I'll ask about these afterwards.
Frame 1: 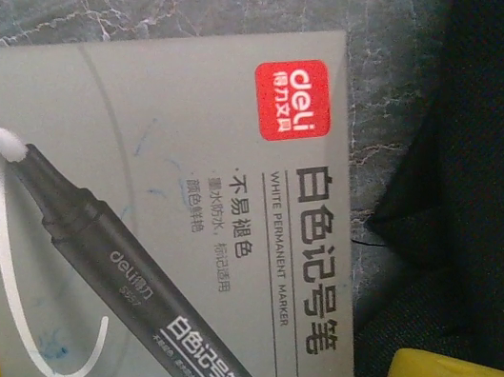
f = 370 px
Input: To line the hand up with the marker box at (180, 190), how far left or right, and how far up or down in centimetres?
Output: left: 0.5, up: 4.6
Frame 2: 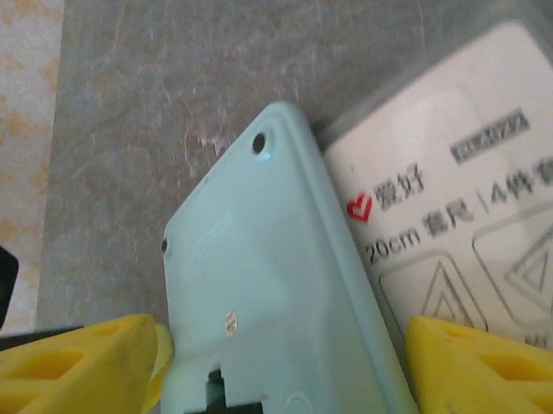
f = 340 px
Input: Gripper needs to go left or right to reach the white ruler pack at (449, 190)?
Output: right
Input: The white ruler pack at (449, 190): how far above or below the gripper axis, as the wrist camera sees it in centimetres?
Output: up: 3.6
